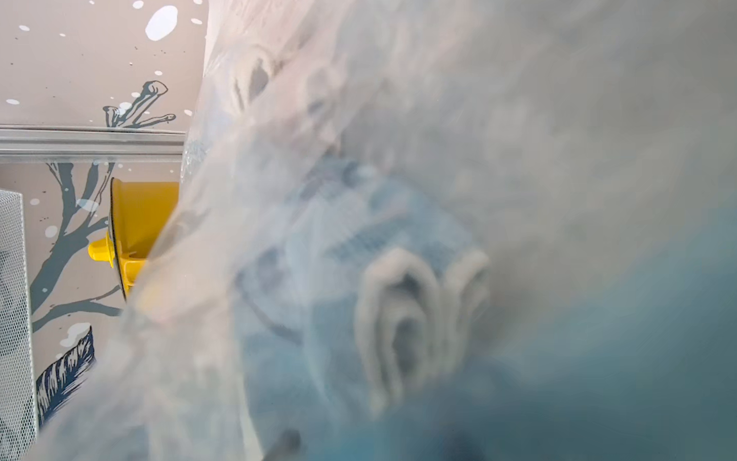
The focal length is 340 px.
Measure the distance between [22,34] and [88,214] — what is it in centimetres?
27.7

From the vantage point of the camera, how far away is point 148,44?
476 mm

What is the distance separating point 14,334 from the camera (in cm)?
48.7

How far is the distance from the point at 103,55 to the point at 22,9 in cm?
8.4

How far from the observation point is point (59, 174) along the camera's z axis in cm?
60.3

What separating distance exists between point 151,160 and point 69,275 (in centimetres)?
23.2

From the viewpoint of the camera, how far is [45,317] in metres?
0.552

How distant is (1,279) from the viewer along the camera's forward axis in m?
0.491

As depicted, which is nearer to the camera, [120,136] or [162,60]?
[162,60]

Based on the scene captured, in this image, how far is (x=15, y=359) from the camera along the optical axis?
484 mm

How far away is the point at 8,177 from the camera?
1.873ft

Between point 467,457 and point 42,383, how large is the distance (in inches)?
28.86

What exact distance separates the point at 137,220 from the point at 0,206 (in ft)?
0.852

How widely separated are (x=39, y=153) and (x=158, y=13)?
34.9 centimetres

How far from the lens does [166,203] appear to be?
0.443 m

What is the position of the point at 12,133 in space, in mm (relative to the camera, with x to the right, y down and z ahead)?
(-566, -142, 558)

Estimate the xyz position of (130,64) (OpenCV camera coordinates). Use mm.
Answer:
(-337, -218, 502)

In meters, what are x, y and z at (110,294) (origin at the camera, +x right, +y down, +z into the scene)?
(-0.449, 0.104, 0.598)

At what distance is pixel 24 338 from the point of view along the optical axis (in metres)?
0.494
